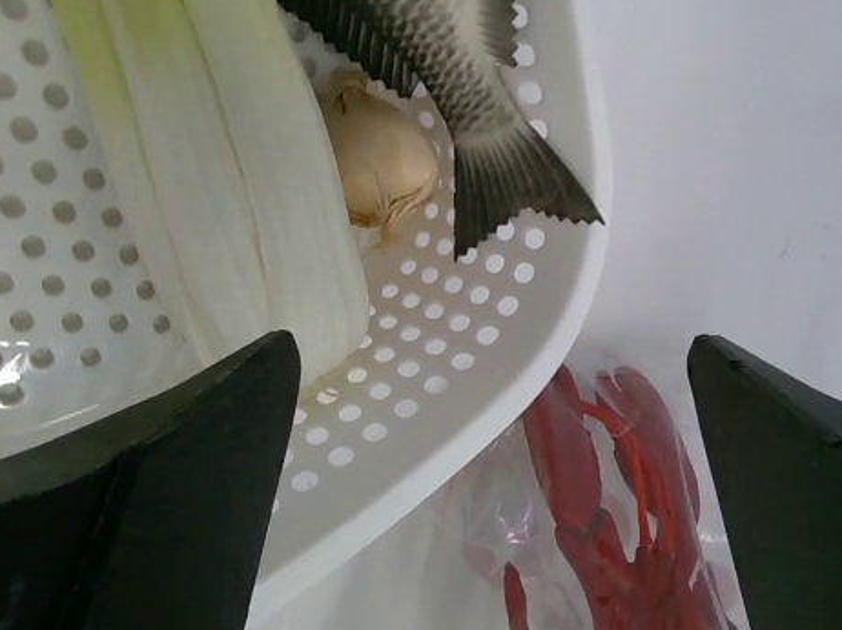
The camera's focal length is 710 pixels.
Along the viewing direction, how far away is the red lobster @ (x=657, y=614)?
The depth is 0.276 meters.
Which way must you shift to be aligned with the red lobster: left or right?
Going by the photo, right.
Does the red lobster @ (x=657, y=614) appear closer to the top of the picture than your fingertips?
No.
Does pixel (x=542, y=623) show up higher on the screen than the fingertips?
No.
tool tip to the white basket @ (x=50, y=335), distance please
Estimated at 0.136 meters.
